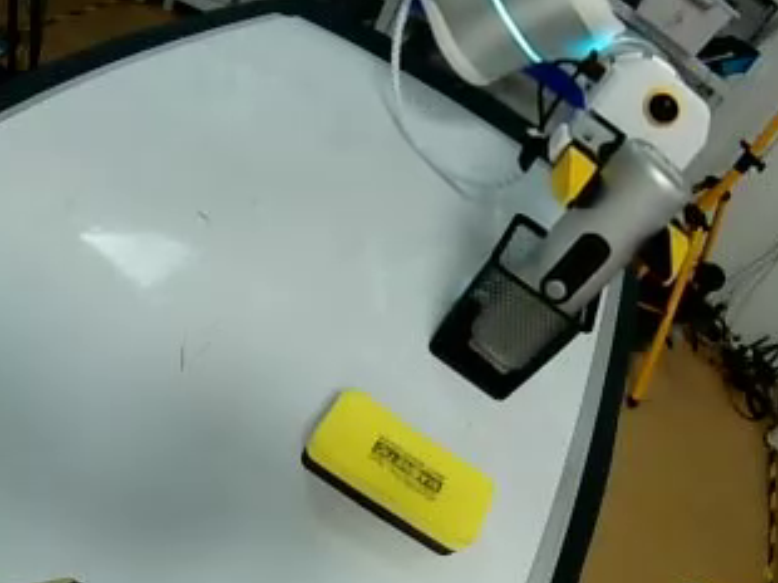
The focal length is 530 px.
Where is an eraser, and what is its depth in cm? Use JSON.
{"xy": [397, 468], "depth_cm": 29.4}
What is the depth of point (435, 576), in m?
0.293
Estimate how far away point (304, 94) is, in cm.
52.9
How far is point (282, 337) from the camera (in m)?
0.344
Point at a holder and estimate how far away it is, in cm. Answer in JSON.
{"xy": [498, 335], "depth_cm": 35.6}
